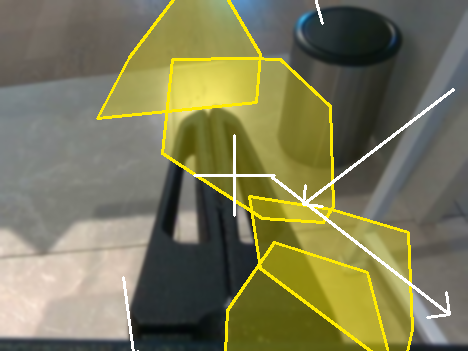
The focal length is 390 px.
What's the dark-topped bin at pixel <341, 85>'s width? 206 millimetres
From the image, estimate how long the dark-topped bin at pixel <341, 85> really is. 367 millimetres
